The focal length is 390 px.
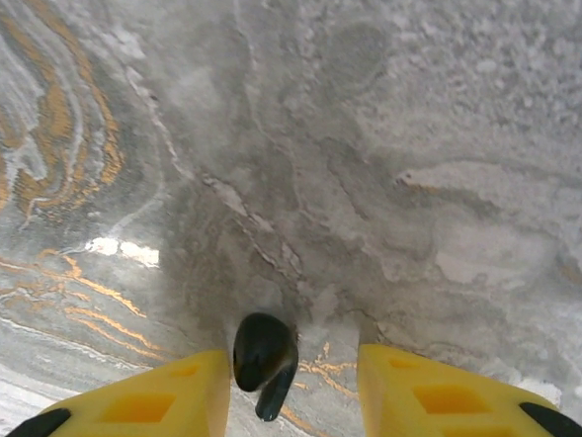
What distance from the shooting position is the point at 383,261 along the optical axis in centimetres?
8.3

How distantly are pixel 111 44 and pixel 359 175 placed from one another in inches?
2.03

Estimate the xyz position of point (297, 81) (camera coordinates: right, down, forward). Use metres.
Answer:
(0.001, -0.025, 0.070)

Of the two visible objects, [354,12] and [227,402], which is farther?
[227,402]

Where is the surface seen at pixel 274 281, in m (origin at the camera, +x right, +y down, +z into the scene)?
(-0.004, 0.014, 0.086)

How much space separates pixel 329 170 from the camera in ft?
0.249

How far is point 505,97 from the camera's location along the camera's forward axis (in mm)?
70

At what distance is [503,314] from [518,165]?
0.035m

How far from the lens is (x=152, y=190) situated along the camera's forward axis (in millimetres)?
79

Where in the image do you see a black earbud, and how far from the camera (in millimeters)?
[263,352], 81 millimeters

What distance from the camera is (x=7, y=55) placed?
0.070m

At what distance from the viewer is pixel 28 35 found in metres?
0.068

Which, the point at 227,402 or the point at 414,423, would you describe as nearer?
the point at 414,423

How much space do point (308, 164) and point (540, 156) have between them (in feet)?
0.146

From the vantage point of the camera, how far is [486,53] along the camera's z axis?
0.067 metres

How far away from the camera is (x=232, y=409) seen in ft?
0.332

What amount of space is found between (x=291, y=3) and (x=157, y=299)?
0.067 metres

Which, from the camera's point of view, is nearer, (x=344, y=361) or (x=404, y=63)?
(x=404, y=63)
